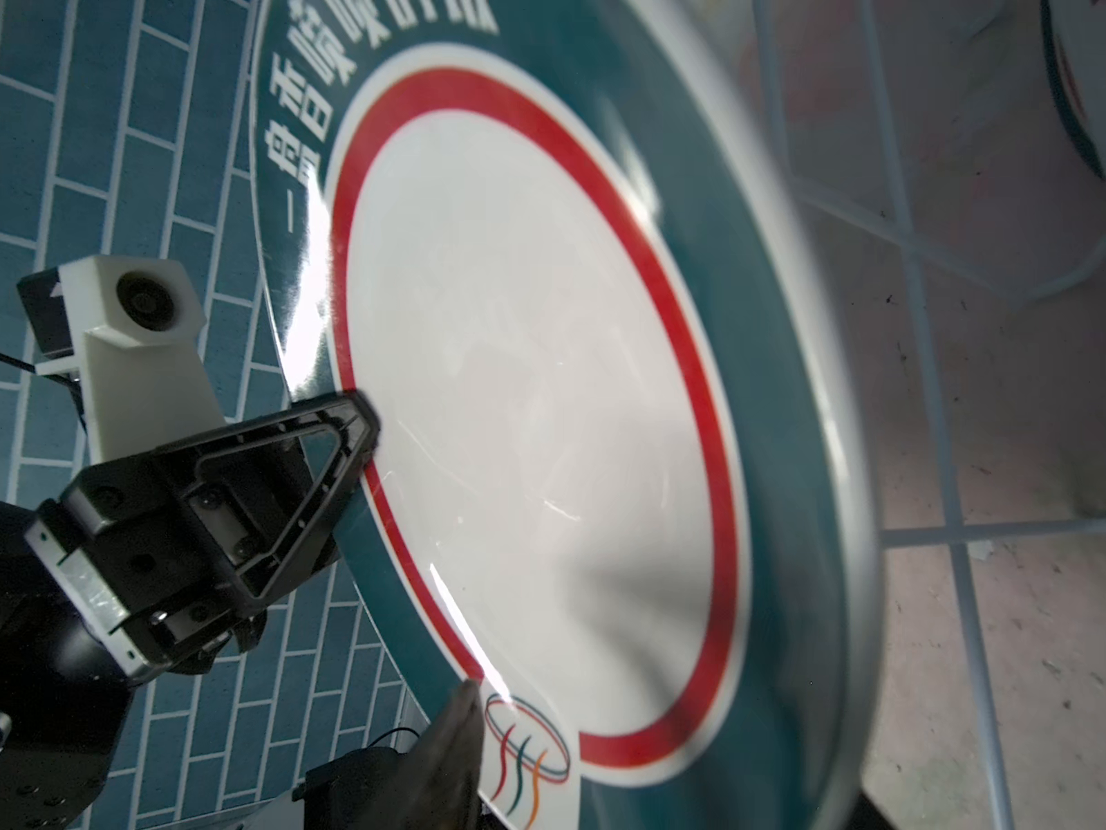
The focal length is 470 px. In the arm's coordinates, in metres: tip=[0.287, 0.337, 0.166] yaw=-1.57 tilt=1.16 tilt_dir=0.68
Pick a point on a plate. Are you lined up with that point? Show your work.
Plate: pixel (538, 261)
Spot straight below the gripper: (616, 700)
Offset right in the image ≈ 0.025 m, ignoring height (the point only appears left of the landing spot because of the viewpoint)
Offset up in the image ≈ 0.070 m
Image right, in the arm's axes = (cos(yaw), sin(yaw)) = (cos(-1.57), sin(-1.57)) = (0.001, -1.000)
Image up, in the arm's axes = (-sin(yaw), cos(yaw)) = (1.000, 0.001)
Move = offset right × image right + offset up × image up = 0.025 × (0.001, -1.000) + 0.070 × (1.000, 0.001) = (0.070, -0.025) m
New position = tip + move = (0.287, 0.337) + (0.070, -0.025) = (0.357, 0.312) m
Length of the move = √(0.070² + (-0.025)²) = 0.074 m
Lined up (within 0.02 m)? 0.074 ≥ 0.02, so no
